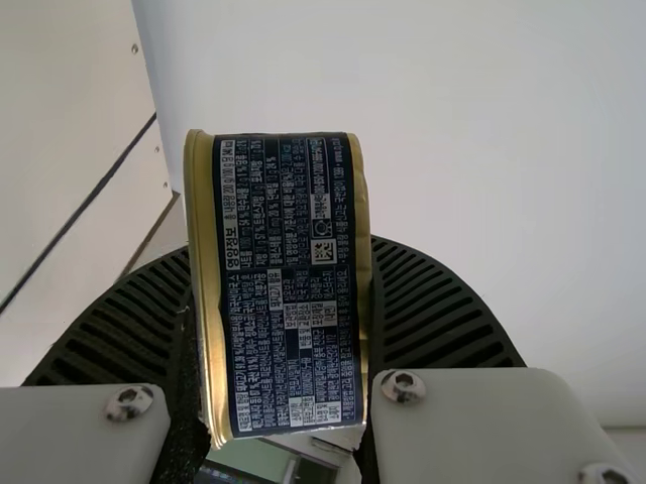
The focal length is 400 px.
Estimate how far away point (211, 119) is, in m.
0.746
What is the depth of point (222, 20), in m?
0.584
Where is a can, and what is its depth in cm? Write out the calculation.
Position in the image: (288, 283)
Edge pixels: (270, 134), (295, 431)
Span in pixels = √((295 - 270)² + (431 - 134)²) = 298 px
Actual span ≈ 8.1 cm
Distance from the camera = focal length × actual span / span in pixels = 400 × 8.1 / 298 = 10.9 cm
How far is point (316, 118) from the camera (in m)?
0.669
